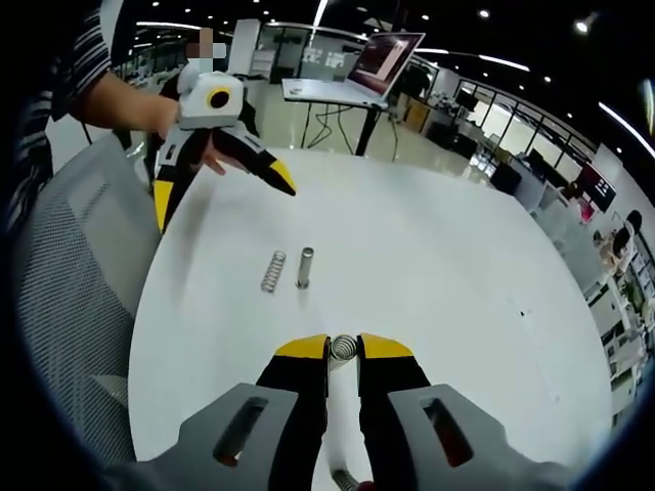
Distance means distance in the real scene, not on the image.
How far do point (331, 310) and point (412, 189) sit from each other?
1.235 feet

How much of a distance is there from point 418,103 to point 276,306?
4.733 meters

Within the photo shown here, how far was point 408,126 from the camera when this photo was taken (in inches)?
152.76

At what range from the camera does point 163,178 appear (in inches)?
5.84

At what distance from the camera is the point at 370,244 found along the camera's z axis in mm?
319

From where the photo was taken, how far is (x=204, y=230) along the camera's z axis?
26.7cm

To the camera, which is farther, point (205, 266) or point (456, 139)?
point (456, 139)

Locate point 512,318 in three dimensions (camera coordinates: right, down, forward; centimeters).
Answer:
(30.6, 13.1, 26.9)

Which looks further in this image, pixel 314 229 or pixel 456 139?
pixel 456 139

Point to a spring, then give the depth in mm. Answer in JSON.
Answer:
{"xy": [344, 347], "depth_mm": 115}

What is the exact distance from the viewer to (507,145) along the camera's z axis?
336.4cm

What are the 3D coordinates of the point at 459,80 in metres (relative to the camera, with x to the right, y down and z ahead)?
(3.085, -4.121, 3.633)

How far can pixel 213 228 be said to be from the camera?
0.273m

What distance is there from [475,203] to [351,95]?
470 millimetres

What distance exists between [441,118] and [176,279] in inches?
191.73

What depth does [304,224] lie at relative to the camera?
1.043 ft

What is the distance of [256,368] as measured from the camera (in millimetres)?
167

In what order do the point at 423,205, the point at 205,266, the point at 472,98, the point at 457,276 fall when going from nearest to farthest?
the point at 205,266
the point at 457,276
the point at 423,205
the point at 472,98
